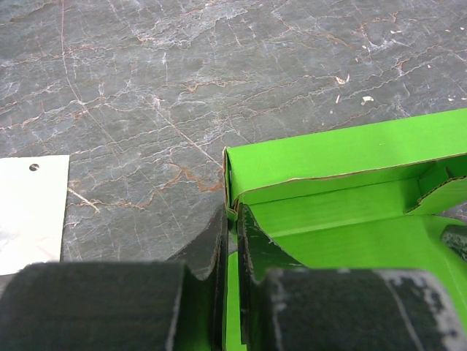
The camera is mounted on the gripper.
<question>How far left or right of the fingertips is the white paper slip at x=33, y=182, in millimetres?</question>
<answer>It comes to 137 millimetres to the left.</answer>
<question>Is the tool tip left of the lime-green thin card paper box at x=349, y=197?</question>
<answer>Yes.</answer>
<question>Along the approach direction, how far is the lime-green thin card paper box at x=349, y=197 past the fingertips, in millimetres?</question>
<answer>28 millimetres more.</answer>
